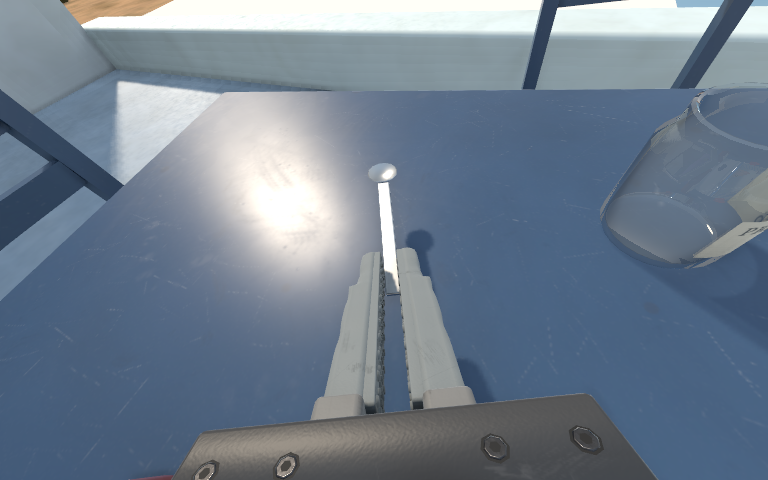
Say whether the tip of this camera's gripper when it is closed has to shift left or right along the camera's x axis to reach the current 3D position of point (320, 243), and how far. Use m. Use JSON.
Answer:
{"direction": "left", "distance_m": 0.060}

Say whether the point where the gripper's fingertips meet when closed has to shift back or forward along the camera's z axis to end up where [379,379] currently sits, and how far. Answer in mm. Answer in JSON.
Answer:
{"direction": "back", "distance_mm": 86}

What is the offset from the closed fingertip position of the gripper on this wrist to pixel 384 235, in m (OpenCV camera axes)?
(-0.003, -0.017, 0.018)

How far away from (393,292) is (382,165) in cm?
11.7

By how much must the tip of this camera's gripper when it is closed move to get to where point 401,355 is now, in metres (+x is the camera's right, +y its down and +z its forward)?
(0.008, 0.062, 0.016)

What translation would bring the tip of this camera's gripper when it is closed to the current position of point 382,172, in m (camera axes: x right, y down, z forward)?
(-0.005, -0.070, 0.064)

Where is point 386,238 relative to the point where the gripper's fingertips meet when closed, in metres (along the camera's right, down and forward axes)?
(-0.002, -0.015, 0.016)

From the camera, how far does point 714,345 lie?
0.163m

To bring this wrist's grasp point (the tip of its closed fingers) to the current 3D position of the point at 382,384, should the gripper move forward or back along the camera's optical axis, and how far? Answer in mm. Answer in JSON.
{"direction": "back", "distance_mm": 80}

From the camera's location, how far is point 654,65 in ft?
3.890

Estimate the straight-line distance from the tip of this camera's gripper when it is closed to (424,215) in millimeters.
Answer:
95

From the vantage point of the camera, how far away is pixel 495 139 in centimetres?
29.6

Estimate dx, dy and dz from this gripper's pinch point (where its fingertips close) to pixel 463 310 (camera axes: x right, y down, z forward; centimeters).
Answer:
(5.2, 3.5, 2.8)

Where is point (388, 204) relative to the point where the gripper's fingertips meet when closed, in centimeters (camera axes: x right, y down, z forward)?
(0.0, -3.9, 3.5)

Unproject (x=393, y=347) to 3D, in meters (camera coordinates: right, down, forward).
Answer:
(0.006, 0.072, 0.187)

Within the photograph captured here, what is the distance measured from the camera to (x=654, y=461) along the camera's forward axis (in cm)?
13.8

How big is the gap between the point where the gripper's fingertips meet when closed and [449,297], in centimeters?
6.2

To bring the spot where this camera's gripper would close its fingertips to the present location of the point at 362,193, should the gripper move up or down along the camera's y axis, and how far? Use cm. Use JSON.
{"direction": "up", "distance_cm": 6.0}
